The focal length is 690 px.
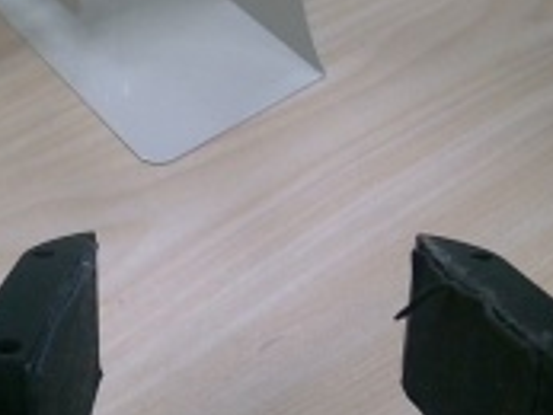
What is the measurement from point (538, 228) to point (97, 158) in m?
0.15

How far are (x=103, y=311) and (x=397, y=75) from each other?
0.16m

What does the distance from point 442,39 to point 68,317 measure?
0.26 metres

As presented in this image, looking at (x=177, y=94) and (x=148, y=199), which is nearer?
(x=148, y=199)

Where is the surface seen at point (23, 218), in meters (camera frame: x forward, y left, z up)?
(0.226, 0.085, -0.004)

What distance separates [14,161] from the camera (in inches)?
9.49

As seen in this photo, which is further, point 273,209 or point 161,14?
point 161,14

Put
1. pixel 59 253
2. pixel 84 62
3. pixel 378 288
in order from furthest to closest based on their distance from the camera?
pixel 84 62 > pixel 378 288 > pixel 59 253

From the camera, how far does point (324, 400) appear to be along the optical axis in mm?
198

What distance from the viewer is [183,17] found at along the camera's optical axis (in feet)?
0.98

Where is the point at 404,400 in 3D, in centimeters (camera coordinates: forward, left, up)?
(20.0, -3.6, -5.6)

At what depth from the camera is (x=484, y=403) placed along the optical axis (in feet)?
0.28

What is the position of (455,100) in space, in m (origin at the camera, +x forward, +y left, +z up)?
(0.285, -0.069, 0.042)

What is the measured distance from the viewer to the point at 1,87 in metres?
0.26

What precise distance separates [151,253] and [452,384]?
0.14 m

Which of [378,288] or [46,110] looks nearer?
[378,288]

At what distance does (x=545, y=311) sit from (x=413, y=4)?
0.26m

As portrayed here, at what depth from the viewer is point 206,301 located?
214mm

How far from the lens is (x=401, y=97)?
0.929ft

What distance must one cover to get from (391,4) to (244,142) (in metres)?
0.11

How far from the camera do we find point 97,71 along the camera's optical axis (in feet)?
0.90

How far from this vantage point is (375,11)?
0.32 metres

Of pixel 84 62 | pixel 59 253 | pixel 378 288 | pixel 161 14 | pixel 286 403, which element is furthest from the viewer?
pixel 161 14
